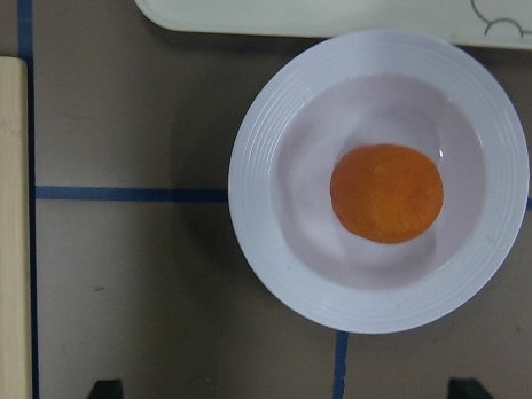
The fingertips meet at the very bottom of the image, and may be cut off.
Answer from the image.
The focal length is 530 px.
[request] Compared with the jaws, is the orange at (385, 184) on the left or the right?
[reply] Right!
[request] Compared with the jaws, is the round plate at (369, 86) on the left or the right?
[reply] Right!
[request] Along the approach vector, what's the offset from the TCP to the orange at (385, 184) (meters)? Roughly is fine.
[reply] Approximately 0.19 m.
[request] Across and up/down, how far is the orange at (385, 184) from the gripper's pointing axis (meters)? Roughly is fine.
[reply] The alignment correction needed for the orange at (385, 184) in the gripper's frame is 0.08 m to the right and 0.05 m up.
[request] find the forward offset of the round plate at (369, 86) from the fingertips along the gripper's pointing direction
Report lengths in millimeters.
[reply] About 236 mm, forward only.
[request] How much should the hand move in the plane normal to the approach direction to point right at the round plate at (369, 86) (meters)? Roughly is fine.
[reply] It's 0.08 m to the right and 0.11 m up.
